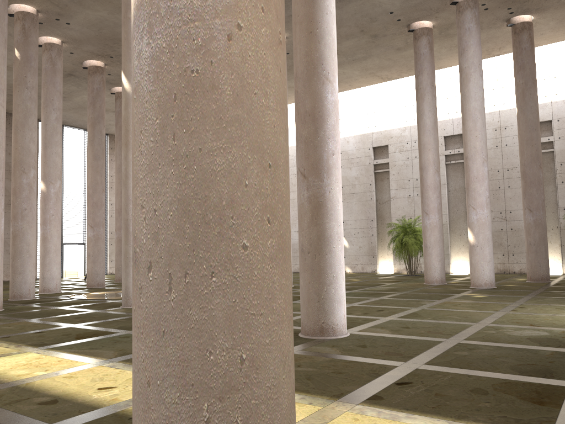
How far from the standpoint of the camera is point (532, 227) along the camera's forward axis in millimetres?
18921

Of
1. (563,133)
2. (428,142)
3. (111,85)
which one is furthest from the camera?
(111,85)

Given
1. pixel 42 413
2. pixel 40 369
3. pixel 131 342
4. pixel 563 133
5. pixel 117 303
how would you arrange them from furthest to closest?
pixel 563 133, pixel 117 303, pixel 131 342, pixel 40 369, pixel 42 413

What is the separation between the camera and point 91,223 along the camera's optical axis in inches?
877

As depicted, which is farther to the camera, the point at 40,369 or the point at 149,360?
the point at 40,369

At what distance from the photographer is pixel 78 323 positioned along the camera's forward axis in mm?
10794

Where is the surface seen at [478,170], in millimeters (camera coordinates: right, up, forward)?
(6845, 1435, 17076)

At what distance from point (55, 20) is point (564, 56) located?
22.6 meters

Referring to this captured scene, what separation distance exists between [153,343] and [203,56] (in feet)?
4.24

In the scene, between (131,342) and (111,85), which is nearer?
(131,342)

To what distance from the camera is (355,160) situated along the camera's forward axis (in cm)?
2933

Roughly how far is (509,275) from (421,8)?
13.1 metres

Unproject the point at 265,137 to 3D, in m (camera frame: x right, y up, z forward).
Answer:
(-0.08, 0.35, 2.28)

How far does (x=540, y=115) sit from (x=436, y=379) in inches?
873

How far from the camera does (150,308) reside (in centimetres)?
217

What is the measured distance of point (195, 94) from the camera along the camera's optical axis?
2170 millimetres

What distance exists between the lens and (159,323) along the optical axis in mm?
2140

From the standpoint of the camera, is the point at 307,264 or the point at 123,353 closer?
the point at 123,353

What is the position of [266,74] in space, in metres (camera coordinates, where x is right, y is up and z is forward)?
(-0.08, 0.65, 2.31)

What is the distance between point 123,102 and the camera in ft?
46.3

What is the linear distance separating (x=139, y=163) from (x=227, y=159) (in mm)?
436

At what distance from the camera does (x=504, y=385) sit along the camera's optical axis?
5.20 metres

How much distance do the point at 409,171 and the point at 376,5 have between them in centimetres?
1117
